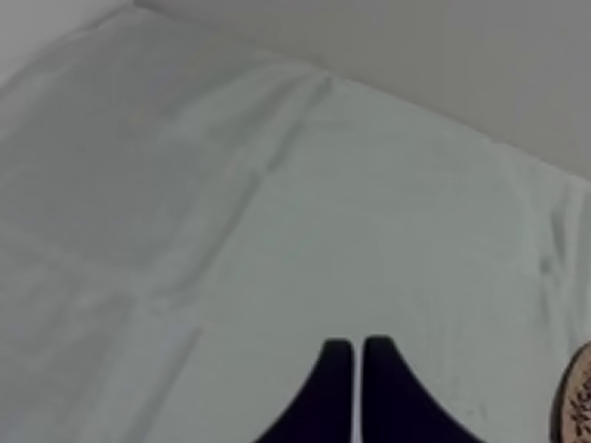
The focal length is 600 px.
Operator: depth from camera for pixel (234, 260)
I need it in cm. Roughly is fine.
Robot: 40cm.
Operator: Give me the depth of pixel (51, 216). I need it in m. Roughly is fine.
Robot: 0.40m.
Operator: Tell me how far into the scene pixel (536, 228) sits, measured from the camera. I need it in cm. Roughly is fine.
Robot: 50cm.
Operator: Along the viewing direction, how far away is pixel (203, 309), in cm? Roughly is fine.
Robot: 36cm.
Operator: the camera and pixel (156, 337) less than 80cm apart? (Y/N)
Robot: Y.
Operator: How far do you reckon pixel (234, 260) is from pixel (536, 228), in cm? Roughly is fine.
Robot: 28cm.
